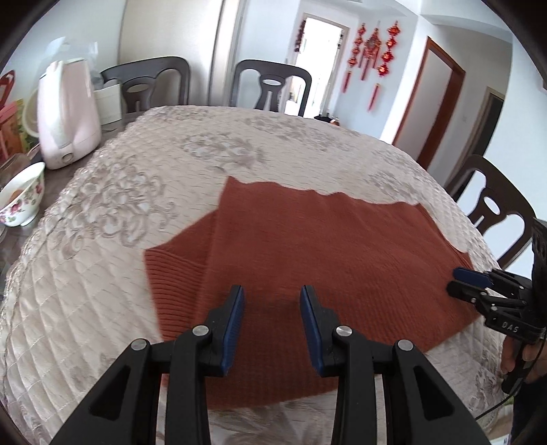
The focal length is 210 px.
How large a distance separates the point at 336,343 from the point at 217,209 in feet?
0.486

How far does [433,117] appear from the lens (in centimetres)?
189.4

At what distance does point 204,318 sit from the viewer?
11.0 centimetres

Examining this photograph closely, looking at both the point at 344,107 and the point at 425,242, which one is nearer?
the point at 425,242

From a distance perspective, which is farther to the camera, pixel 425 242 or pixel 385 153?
pixel 385 153

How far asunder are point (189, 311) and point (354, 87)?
3.400 m

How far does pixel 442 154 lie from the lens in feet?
6.679

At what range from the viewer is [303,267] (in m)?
0.153

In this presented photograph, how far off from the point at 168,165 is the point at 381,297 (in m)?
0.291

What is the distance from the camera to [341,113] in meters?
2.789

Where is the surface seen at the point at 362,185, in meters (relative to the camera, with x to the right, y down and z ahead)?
(0.150, -0.081, 0.313)

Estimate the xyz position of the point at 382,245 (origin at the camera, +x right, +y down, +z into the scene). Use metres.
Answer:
(0.114, 0.011, 0.193)

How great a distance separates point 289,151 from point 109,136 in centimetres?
39.4

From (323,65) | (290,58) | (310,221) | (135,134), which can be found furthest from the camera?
(323,65)

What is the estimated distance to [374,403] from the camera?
41mm

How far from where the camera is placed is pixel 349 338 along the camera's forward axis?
2.83 inches

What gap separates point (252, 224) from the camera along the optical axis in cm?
17.6
